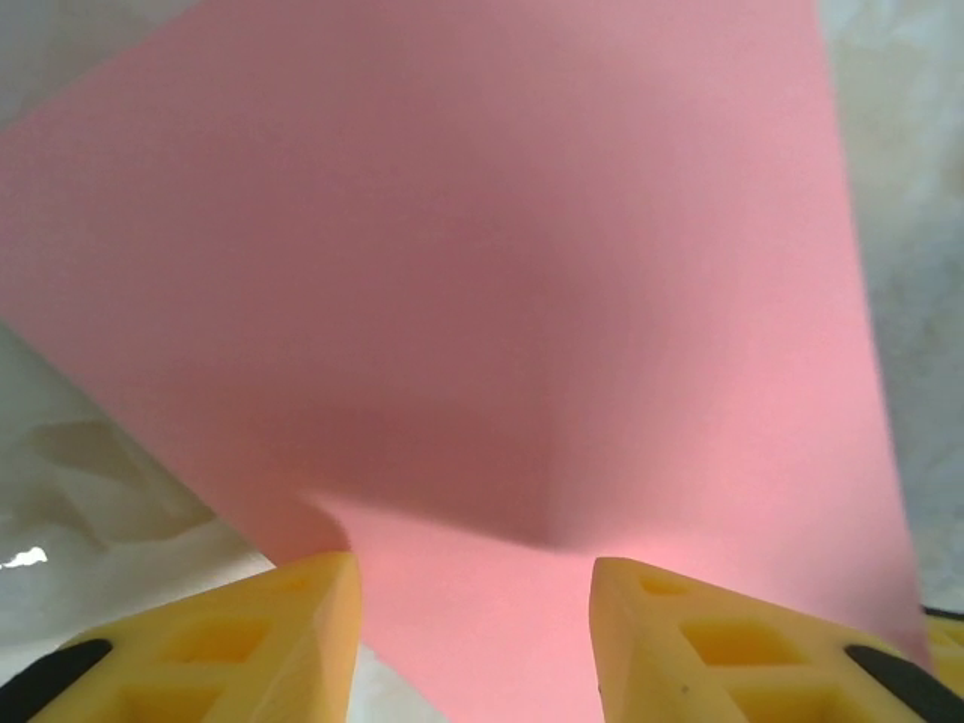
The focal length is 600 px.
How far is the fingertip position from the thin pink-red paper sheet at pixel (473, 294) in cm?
approximately 4.6 cm

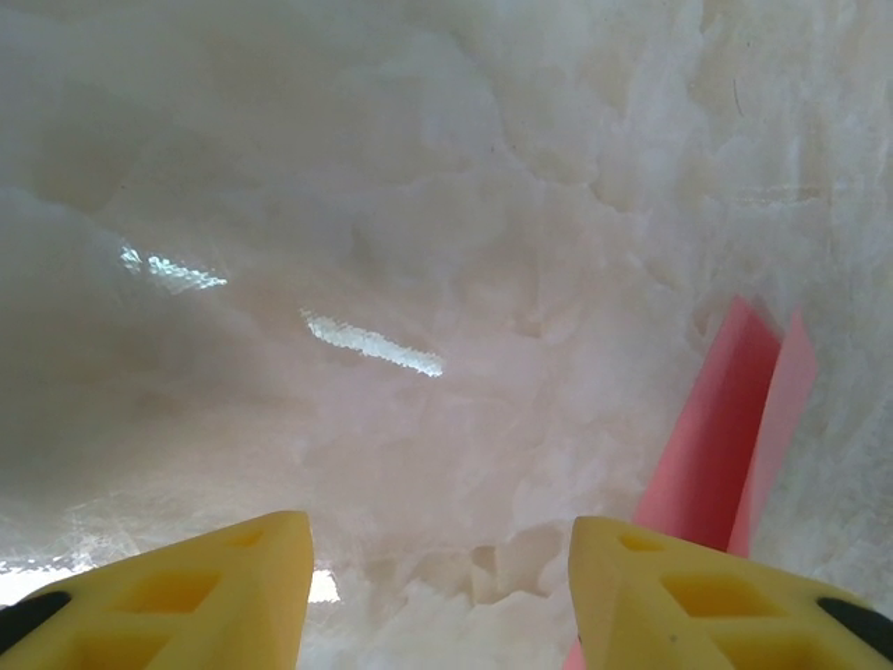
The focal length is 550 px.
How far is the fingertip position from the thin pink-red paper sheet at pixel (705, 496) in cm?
approximately 18.7 cm

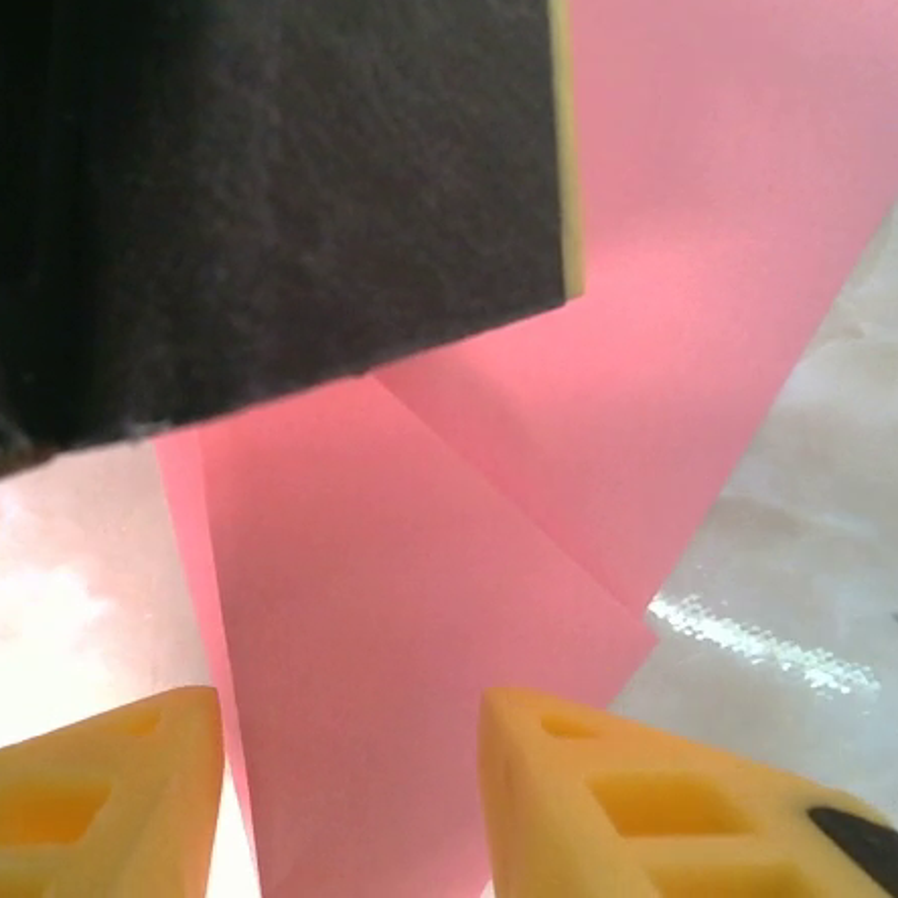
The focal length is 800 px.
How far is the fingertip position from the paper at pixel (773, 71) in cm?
approximately 11.3 cm

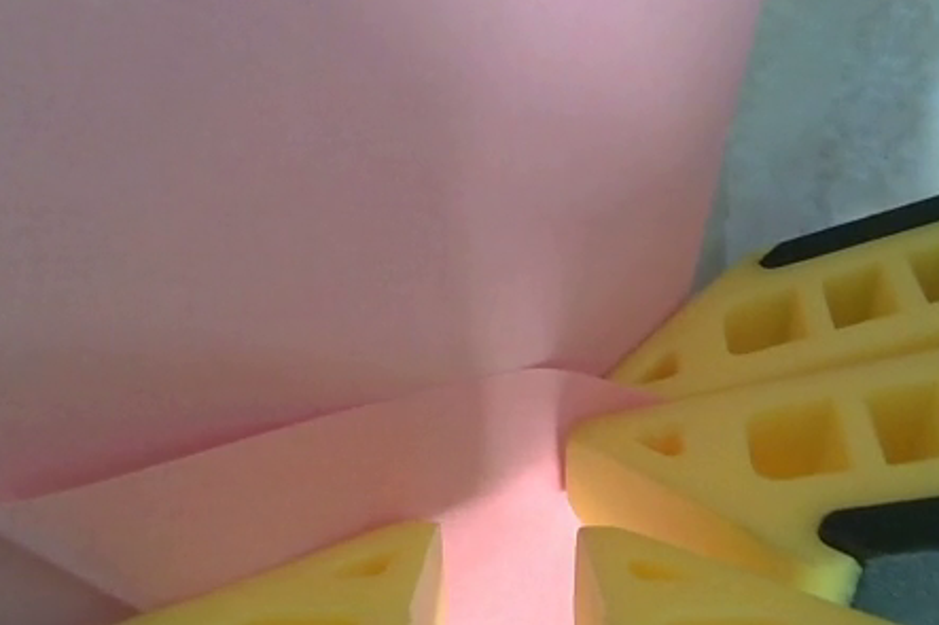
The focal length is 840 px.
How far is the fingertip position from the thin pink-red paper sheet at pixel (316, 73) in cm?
approximately 5.8 cm

